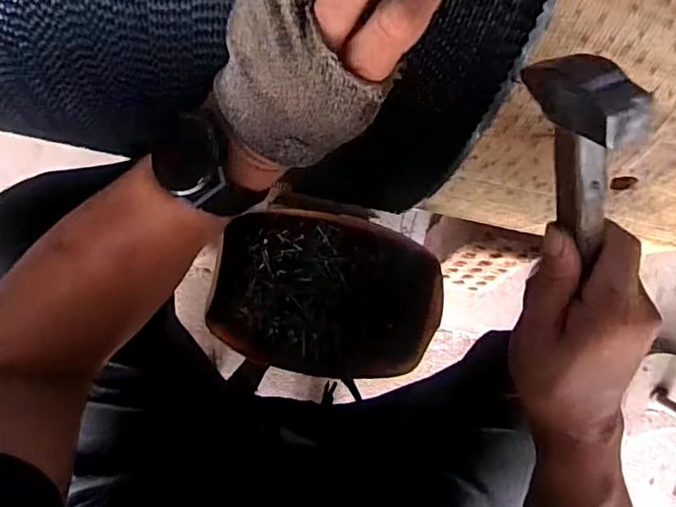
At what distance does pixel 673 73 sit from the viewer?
321mm

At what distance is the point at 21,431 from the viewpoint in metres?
0.294

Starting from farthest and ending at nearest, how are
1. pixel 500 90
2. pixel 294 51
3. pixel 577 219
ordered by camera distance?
pixel 500 90, pixel 577 219, pixel 294 51

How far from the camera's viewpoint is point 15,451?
0.291 m

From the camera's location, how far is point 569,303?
0.317 metres

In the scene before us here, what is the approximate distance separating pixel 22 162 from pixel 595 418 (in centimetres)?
84.5

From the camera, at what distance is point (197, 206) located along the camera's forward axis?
0.977ft

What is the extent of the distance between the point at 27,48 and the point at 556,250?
0.335 metres

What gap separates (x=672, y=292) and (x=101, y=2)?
1.049 metres

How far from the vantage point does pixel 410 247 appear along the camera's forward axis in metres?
0.497

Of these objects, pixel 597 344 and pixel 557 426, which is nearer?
pixel 597 344

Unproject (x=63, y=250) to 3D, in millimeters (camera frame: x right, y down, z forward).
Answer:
(-156, -2, 312)

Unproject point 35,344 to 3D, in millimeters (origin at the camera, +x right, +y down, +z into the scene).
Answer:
(-164, 50, 297)

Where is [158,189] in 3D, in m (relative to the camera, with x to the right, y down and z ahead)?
(-0.099, -0.035, 0.303)

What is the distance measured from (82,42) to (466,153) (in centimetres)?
25.5

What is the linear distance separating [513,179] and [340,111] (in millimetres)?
205

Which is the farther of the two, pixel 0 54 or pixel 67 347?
pixel 0 54

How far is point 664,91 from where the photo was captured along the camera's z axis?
0.328m

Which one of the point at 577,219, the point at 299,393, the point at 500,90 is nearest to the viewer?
the point at 577,219

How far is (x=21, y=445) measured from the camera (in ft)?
0.965

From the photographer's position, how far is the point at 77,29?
1.050 feet

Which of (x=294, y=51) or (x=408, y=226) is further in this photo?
(x=408, y=226)

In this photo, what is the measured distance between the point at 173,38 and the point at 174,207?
99 millimetres
